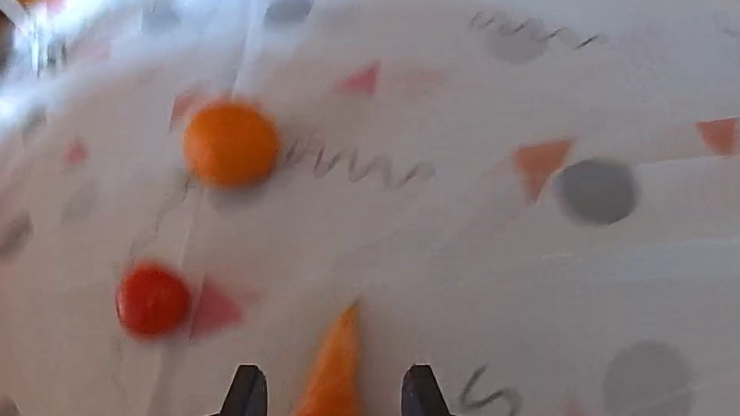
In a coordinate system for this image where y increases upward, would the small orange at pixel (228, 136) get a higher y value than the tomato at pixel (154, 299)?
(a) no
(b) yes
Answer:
b
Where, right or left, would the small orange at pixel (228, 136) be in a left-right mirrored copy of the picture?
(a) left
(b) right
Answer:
b
